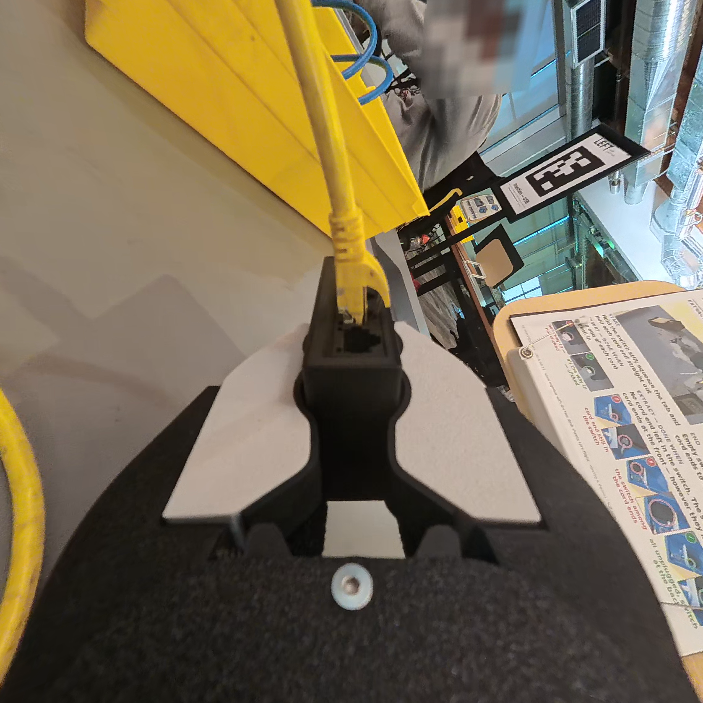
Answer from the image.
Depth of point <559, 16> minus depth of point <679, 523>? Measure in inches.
151.9

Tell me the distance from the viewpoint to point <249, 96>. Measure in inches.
8.7

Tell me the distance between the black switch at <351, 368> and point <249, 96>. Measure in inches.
9.1

